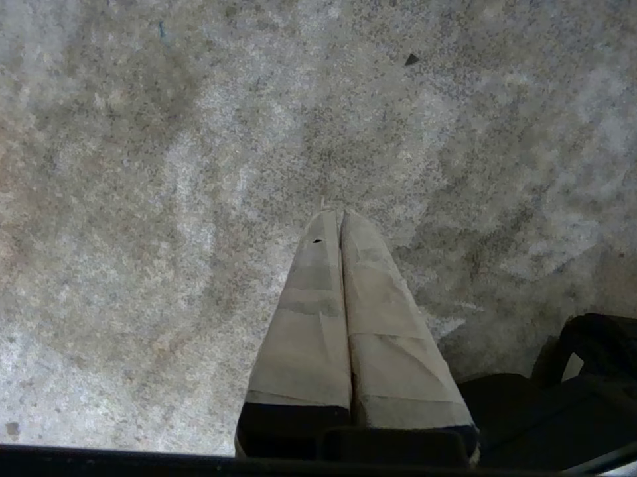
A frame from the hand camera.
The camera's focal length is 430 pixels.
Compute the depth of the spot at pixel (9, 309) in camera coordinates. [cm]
49.5 cm
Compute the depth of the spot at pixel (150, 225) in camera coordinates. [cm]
47.0 cm
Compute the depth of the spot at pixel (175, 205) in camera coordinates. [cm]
46.5 cm
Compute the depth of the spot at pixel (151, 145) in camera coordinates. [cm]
44.7 cm
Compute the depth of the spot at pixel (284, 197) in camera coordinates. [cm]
46.6 cm
